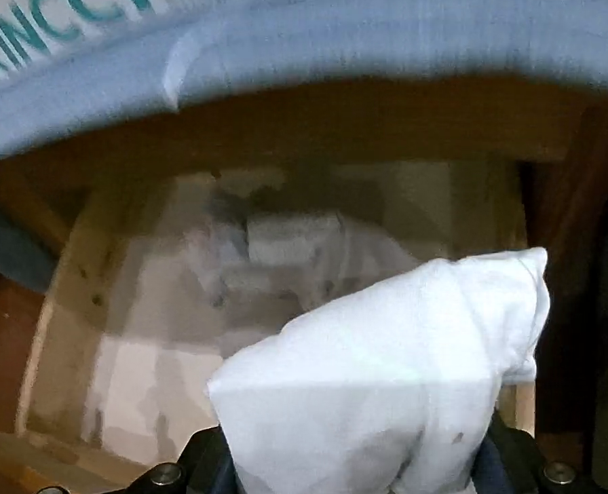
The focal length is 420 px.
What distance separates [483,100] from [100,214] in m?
0.352

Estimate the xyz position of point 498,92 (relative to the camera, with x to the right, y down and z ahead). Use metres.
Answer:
(0.070, -0.060, 0.136)

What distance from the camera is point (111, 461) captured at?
25.5 centimetres

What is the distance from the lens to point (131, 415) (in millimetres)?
314

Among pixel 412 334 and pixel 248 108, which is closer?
pixel 412 334

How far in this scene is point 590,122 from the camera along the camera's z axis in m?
0.134

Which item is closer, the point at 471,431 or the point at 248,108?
the point at 471,431

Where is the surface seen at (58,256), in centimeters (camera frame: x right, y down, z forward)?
(-26.3, 0.5, 39.1)

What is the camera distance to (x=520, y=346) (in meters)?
0.091

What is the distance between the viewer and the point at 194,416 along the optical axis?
0.979 feet

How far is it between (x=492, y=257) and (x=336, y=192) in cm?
26.7

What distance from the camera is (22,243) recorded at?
345mm

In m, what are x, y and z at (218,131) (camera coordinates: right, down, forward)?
(-0.041, -0.054, 0.188)

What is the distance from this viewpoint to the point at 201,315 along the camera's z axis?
341 mm

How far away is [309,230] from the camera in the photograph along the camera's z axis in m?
0.280

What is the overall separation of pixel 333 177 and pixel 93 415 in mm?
308

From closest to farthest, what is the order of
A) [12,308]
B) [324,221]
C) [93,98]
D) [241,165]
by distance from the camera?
[93,98], [241,165], [324,221], [12,308]

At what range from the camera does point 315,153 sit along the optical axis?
7.55 inches

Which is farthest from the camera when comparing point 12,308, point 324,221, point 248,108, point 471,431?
point 12,308

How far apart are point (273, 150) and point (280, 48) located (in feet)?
0.333

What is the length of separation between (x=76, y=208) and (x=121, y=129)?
210 mm

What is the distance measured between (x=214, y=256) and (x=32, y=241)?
0.679ft

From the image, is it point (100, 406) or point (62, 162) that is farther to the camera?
point (100, 406)
